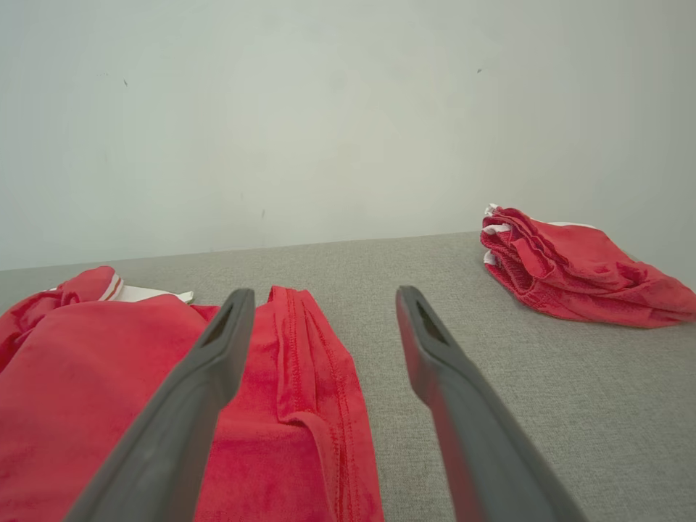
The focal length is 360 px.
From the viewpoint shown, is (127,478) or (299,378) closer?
(127,478)

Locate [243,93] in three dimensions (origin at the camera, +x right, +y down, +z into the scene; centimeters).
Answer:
(-16.9, -27.1, 58.2)

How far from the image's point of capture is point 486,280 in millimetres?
356

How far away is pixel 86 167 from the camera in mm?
631

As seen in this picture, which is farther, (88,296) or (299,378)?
(88,296)

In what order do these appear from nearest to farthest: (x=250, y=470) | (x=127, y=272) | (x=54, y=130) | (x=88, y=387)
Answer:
(x=250, y=470), (x=88, y=387), (x=127, y=272), (x=54, y=130)

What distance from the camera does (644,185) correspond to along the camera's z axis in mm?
619

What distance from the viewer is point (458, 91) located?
57.5cm

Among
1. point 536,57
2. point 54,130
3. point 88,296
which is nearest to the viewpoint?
point 88,296

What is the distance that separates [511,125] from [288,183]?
0.383 metres

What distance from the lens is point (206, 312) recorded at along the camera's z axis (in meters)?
0.297

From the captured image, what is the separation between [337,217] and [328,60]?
24.8 centimetres

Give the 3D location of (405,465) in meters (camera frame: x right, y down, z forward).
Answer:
(0.033, 0.117, 0.192)

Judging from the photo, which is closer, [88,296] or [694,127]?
[88,296]

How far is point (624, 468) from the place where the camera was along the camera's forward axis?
18.2 centimetres

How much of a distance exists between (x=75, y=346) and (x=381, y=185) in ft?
1.666

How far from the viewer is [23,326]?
11.20 inches

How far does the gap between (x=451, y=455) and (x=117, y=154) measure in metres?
0.739

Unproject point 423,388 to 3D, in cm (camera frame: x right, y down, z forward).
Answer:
(1.9, 3.1, 8.5)

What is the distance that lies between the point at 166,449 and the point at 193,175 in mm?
653

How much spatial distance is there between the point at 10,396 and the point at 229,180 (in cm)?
48.1

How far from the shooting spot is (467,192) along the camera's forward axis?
2.078 feet

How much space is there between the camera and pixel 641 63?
1.800ft
